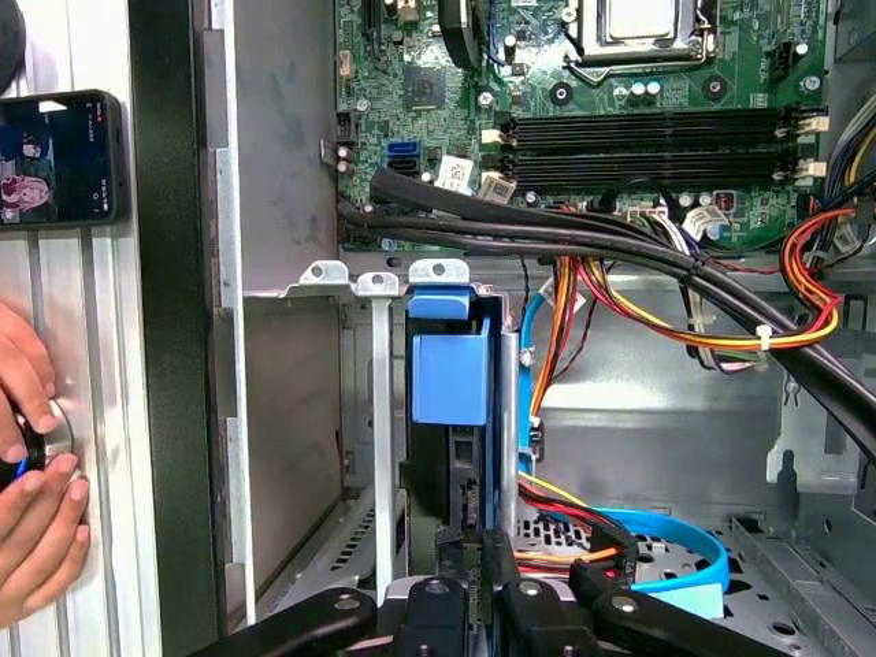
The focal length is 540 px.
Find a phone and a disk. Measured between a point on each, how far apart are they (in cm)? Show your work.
Phone: pixel (62, 158), depth ≈ 33.1 cm
Disk: pixel (449, 371), depth ≈ 15.7 cm
Offset in the image plane ≈ 26.5 cm
Depth offset = 33.1 - 15.7 = 17.4 cm
Total distance = √(offset in the image plane² + depth offset²) = √(26.5² + 17.4²) = 31.7 cm
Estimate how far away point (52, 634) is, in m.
0.376
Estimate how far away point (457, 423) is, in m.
0.158
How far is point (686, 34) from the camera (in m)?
0.264
